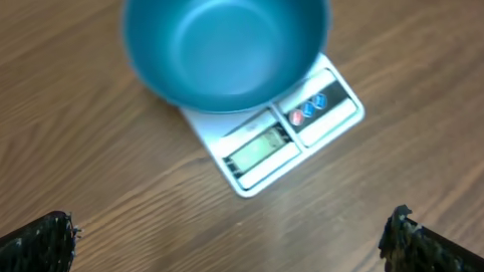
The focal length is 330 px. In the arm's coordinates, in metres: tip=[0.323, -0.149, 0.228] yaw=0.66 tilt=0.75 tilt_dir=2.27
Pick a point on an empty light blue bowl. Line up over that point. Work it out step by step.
Empty light blue bowl: pixel (226, 19)
Where the gripper would land: (240, 218)
Offset right in the image ≈ -0.013 m
Offset up in the image ≈ 0.194 m
Image right, in the arm's axes = (cos(yaw), sin(yaw)) = (cos(0.66), sin(0.66)) = (0.790, 0.613)
Image up, in the arm's axes = (-sin(yaw), cos(yaw)) = (-0.613, 0.790)
Move = offset right × image right + offset up × image up = -0.013 × (0.790, 0.613) + 0.194 × (-0.613, 0.790) = (-0.129, 0.145) m
New position = tip + move = (0.323, -0.149) + (-0.129, 0.145) = (0.194, -0.004) m
Length of the move = √((-0.129)² + 0.145²) = 0.194 m
Lined up before the move (within 0.02 m)? 0.194 ≥ 0.02, so no
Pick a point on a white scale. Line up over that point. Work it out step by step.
White scale: pixel (296, 129)
Where the gripper would land: (240, 218)
Offset right in the image ≈ 0.056 m
Offset up in the image ≈ 0.083 m
Image right, in the arm's axes = (cos(yaw), sin(yaw)) = (cos(0.66), sin(0.66)) = (0.790, 0.613)
Image up, in the arm's axes = (-sin(yaw), cos(yaw)) = (-0.613, 0.790)
Move = offset right × image right + offset up × image up = 0.056 × (0.790, 0.613) + 0.083 × (-0.613, 0.790) = (-0.007, 0.100) m
New position = tip + move = (0.323, -0.149) + (-0.007, 0.100) = (0.316, -0.049) m
Length of the move = √((-0.007)² + 0.100²) = 0.100 m
Lined up before the move (within 0.02 m)? 0.100 ≥ 0.02, so no
